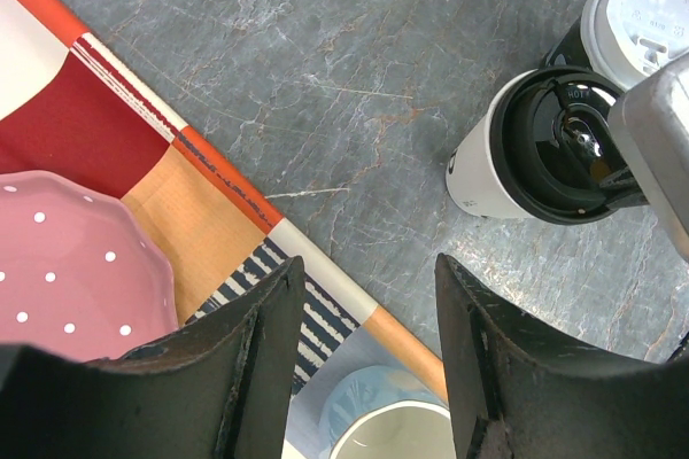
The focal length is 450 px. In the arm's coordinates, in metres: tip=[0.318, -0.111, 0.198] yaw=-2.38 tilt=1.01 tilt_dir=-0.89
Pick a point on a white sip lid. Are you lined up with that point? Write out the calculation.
White sip lid: at (644, 18)
Spot straight below the gripper: (340, 265)
Offset right in the image ≈ 0.186 m
Offset up in the image ≈ 0.154 m
Image right, in the arm's axes = (cos(yaw), sin(yaw)) = (cos(-2.38), sin(-2.38)) = (-0.724, -0.690)
Image up, in the arm's axes = (-sin(yaw), cos(yaw)) = (0.690, -0.724)
Move = offset right * image right + offset up * image up = 0.186 * (-0.724, -0.690) + 0.154 * (0.690, -0.724) = (-0.028, -0.240) m
Target = tip + move = (0.318, -0.111) + (-0.028, -0.240) = (0.290, -0.351) m
Length of the move = sqrt((-0.028)^2 + (-0.240)^2) = 0.242 m
Lined up (within 0.02 m)? 0.242 >= 0.02, so no
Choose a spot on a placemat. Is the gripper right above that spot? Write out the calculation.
Placemat: at (80, 121)
Spot straight below the gripper: (340, 265)
Offset right in the image ≈ -0.181 m
Offset up in the image ≈ 0.100 m
Image right, in the arm's axes = (cos(yaw), sin(yaw)) = (cos(-2.38), sin(-2.38)) = (-0.724, -0.690)
Image up, in the arm's axes = (-sin(yaw), cos(yaw)) = (0.690, -0.724)
Move = offset right * image right + offset up * image up = -0.181 * (-0.724, -0.690) + 0.100 * (0.690, -0.724) = (0.200, 0.052) m
Target = tip + move = (0.318, -0.111) + (0.200, 0.052) = (0.518, -0.059) m
Length of the move = sqrt(0.200^2 + 0.052^2) = 0.207 m
Lined up (within 0.02 m)? 0.207 >= 0.02, so no
